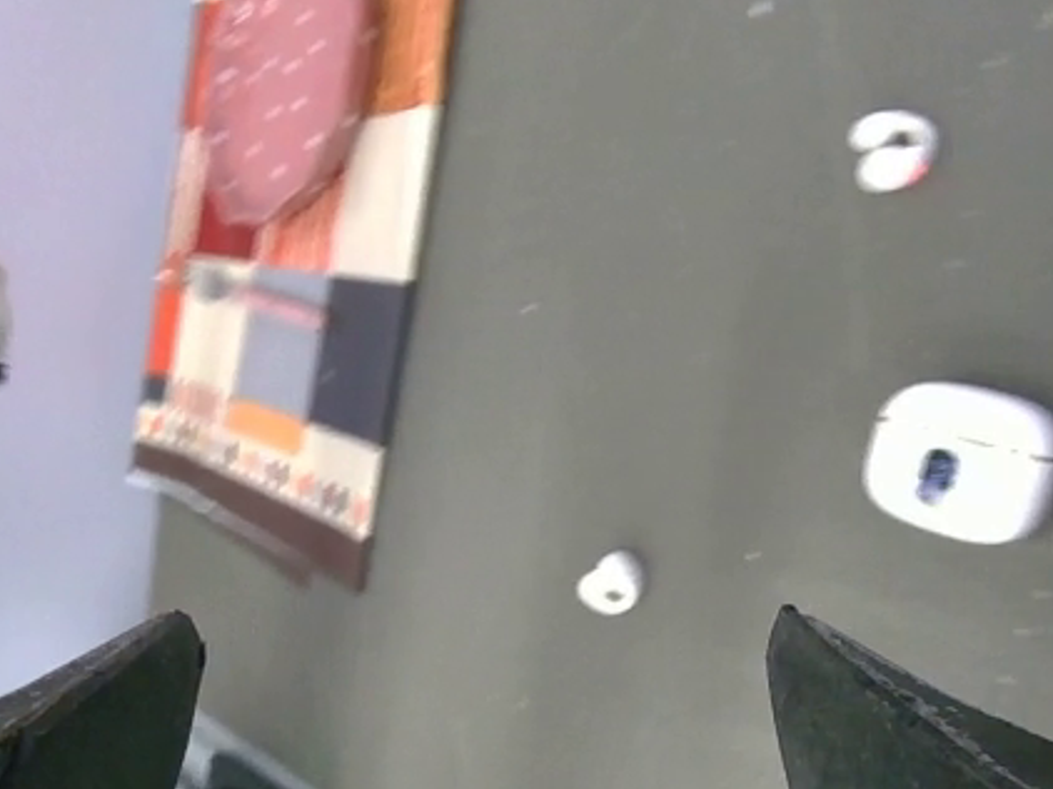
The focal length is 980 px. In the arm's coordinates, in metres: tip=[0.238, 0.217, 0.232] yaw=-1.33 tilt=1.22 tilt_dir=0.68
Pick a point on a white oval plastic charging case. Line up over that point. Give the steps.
White oval plastic charging case: pixel (966, 458)
Spot straight below the gripper: (1030, 638)
Offset right in the picture ≈ -0.005 m
Offset up in the picture ≈ 0.053 m
Picture right, in the arm's axes = (cos(yaw), sin(yaw)) = (cos(-1.33), sin(-1.33)) = (0.238, -0.971)
Picture up, in the arm's axes = (-sin(yaw), cos(yaw)) = (0.971, 0.238)
Move = offset right * picture right + offset up * picture up = -0.005 * (0.238, -0.971) + 0.053 * (0.971, 0.238) = (0.050, 0.017) m
Goal = tip + move = (0.238, 0.217) + (0.050, 0.017) = (0.288, 0.234) m
Distance to move = sqrt(0.050^2 + 0.017^2) = 0.053 m
Lined up before moving (within 0.02 m)? 0.053 >= 0.02, so no
